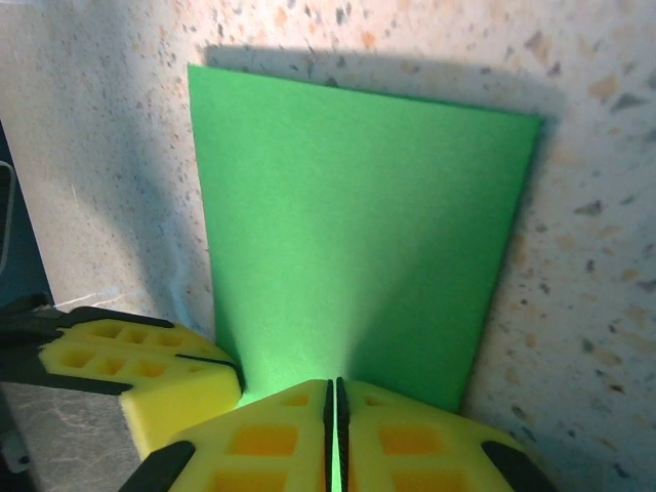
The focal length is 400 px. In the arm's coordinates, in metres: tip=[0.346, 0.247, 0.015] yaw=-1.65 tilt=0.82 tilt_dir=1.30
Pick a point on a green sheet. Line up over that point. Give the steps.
Green sheet: pixel (361, 209)
Where the gripper would land: (357, 384)
Offset right in the image ~ 0.003 m
Offset up in the image ~ 0.044 m
Image right, in the arm's axes = (cos(yaw), sin(yaw)) = (cos(-1.65), sin(-1.65)) = (-0.079, -0.997)
Image up, in the arm's axes = (-sin(yaw), cos(yaw)) = (0.997, -0.079)
Move = offset right * image right + offset up * image up = 0.003 * (-0.079, -0.997) + 0.044 * (0.997, -0.079) = (0.044, -0.006) m
Target = tip + move = (0.346, 0.247) + (0.044, -0.006) = (0.390, 0.241) m
Distance to move = sqrt(0.044**2 + (-0.006)**2) = 0.044 m
Lined up before the move (within 0.02 m)? 0.044 >= 0.02, so no
